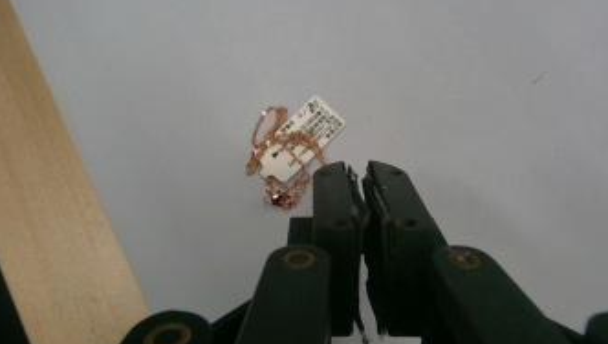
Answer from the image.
Is the white printed tag more than 0.066 m from where the picture was taken? Return a boolean. True
